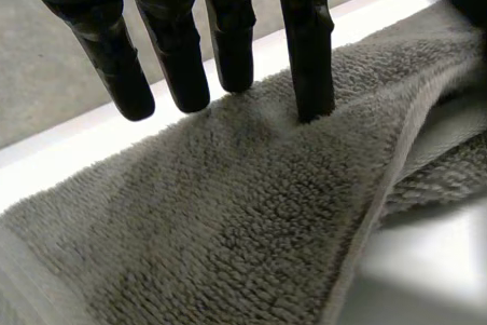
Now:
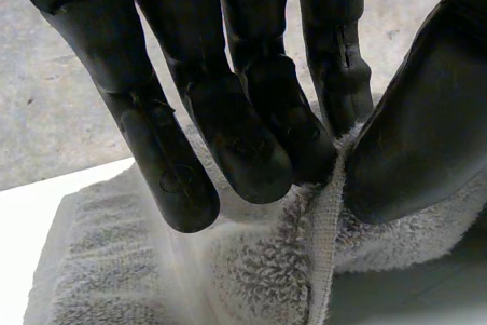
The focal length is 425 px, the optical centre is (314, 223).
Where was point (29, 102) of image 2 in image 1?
out of view
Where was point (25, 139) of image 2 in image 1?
out of view
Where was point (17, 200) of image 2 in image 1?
out of view
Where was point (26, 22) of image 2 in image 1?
out of view
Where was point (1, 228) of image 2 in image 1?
out of view
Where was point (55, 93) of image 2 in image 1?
out of view
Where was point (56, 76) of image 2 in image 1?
out of view
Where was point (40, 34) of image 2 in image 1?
out of view
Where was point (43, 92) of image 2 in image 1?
out of view
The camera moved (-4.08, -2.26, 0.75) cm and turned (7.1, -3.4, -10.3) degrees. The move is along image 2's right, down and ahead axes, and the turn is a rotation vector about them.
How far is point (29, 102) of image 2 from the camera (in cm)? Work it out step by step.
In image 1: out of view, so can't triangulate
Depth by eye ≈ 53.1 cm
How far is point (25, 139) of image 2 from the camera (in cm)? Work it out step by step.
In image 1: out of view, so can't triangulate
Depth by eye ≈ 53.8 cm
